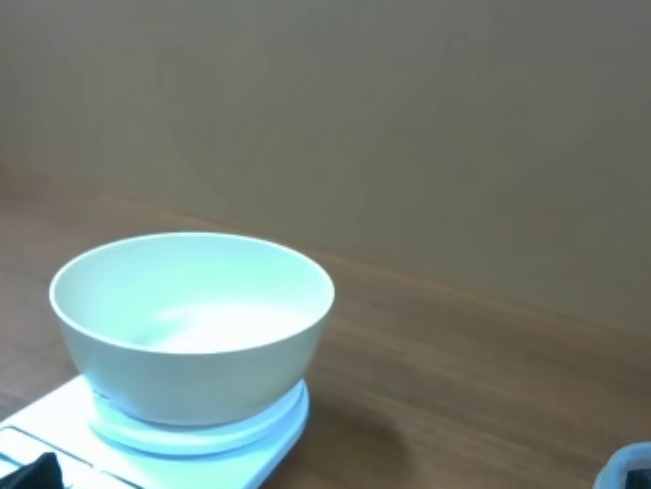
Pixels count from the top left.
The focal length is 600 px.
Which is the closer of the two, the surface at (245,387) or the surface at (134,65)?
=> surface at (245,387)
Please tell me whether the surface at (624,121) or the surface at (474,394) is farther from the camera.
=> surface at (624,121)
If I'm looking through this camera, how far away is the surface at (330,411) in cm? Just the number.
=> 42.4
What is the distance between the camera and the surface at (147,229) in cm? Just the number.
=> 72.7
distance from camera to the surface at (518,81) in cm? Just the number.
=> 55.7
How far off is the surface at (624,121) from the surface at (330,411) in cm? Just the number.
=> 36.6
Work out how far the surface at (134,65) is from the surface at (147,229). In cm, please. Just the number.
=> 20.5
